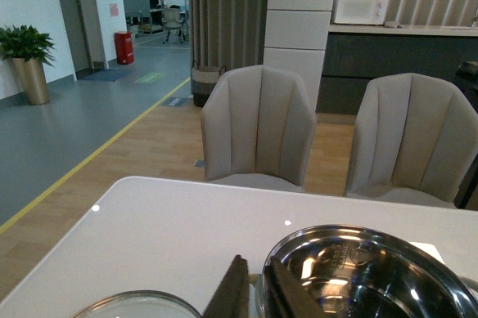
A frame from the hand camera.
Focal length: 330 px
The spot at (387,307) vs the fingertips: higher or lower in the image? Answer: The spot at (387,307) is lower in the image.
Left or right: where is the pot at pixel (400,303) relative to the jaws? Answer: The answer is right.
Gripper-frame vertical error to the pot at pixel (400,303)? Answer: Shift 25.8 cm down.
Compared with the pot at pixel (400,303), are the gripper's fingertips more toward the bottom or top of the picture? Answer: The gripper's fingertips are closer to the top edge than the pot at pixel (400,303).
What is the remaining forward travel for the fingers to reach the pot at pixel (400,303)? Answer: Estimated 21.7 cm.
